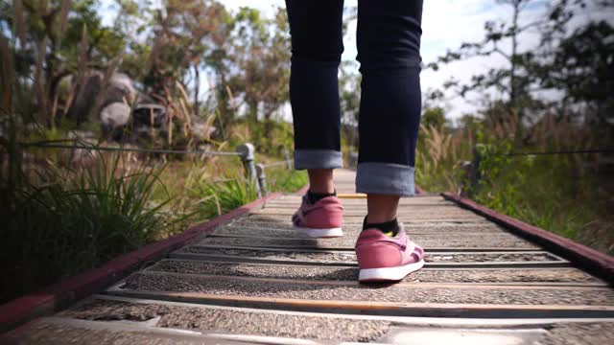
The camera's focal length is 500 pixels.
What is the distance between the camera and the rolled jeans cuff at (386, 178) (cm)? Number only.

105

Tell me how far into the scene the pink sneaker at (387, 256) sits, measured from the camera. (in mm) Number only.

1013

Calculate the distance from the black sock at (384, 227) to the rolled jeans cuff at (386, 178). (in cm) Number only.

11

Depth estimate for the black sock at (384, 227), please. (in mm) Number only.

1064

